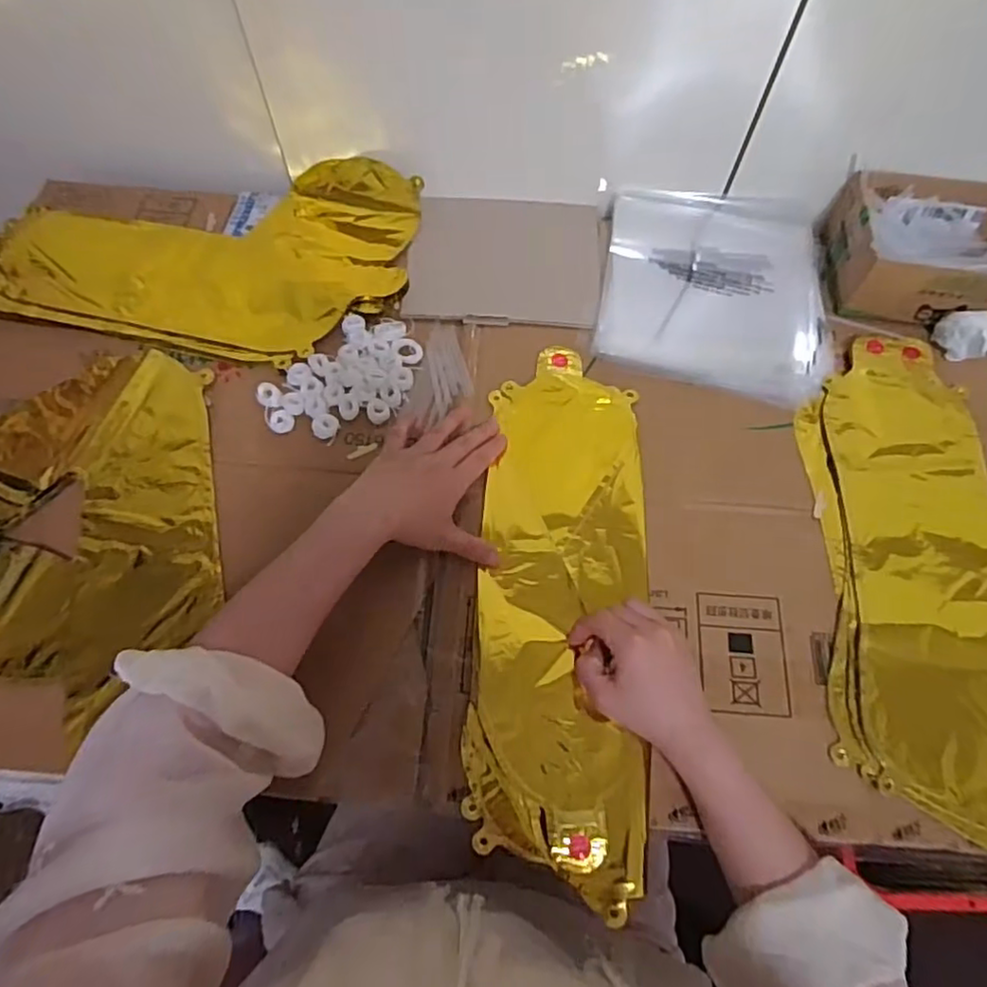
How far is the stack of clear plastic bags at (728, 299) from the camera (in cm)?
62.7
